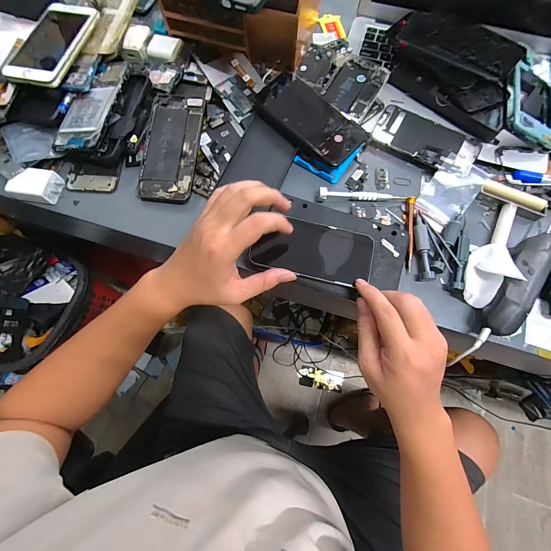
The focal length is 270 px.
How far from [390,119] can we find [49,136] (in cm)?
48.1

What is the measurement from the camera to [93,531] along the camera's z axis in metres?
0.20

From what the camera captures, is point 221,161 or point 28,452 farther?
point 221,161

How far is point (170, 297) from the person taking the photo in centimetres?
29.4

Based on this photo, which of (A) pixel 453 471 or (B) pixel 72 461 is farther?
(B) pixel 72 461

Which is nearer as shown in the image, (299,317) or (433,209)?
(433,209)

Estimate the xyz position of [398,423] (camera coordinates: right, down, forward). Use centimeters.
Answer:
(13.3, 16.0, 29.0)

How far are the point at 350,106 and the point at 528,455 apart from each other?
1.25 meters

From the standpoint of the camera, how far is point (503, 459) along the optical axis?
3.004 ft

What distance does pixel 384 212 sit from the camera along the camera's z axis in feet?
1.20

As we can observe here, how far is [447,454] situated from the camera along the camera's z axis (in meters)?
0.28

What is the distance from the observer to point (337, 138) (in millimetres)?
366

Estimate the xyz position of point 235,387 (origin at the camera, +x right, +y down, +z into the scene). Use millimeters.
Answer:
(-79, 222, 534)

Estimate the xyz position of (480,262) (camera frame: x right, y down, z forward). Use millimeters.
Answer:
(257, -16, 336)

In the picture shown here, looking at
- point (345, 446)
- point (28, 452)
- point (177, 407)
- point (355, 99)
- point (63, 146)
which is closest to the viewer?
point (28, 452)

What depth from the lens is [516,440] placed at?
91.8 centimetres

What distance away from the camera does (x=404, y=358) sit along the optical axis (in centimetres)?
25.4

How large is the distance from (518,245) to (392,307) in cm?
20.9

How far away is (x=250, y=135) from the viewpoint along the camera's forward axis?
1.236 feet

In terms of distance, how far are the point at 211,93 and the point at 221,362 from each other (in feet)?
1.53

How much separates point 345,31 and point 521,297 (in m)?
0.49

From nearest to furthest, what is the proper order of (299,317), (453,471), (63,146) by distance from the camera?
(453,471) → (63,146) → (299,317)

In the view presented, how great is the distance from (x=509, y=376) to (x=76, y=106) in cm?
104.5
